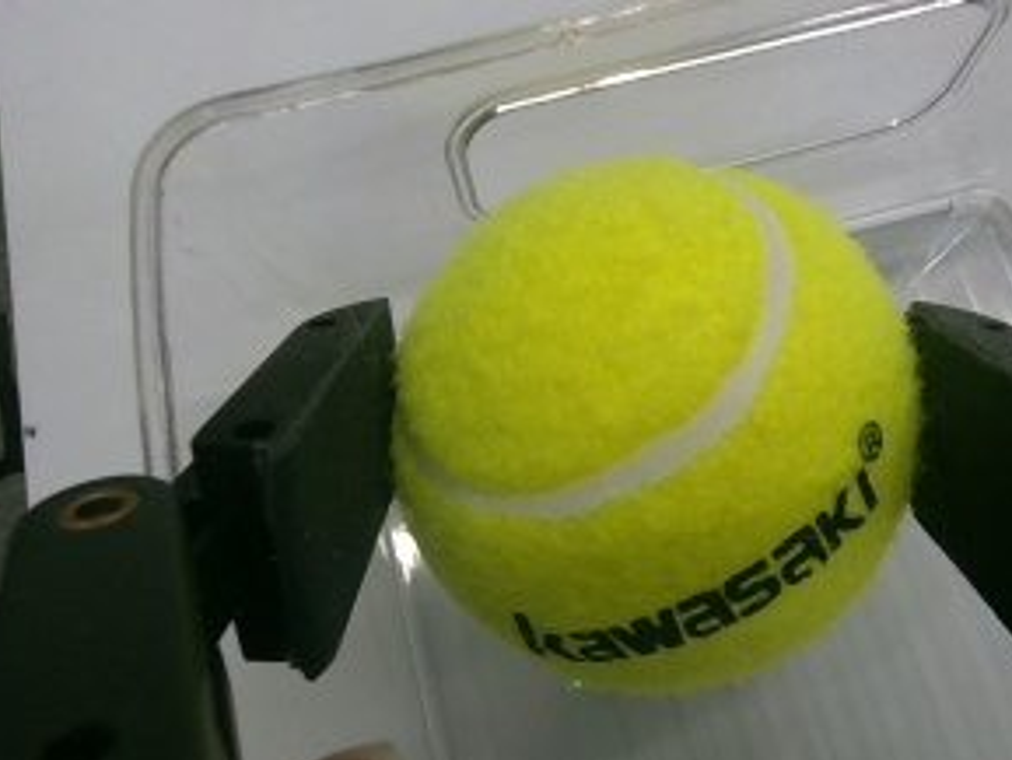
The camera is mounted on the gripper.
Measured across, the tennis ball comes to 54 mm.
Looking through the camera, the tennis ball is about 63 mm away.
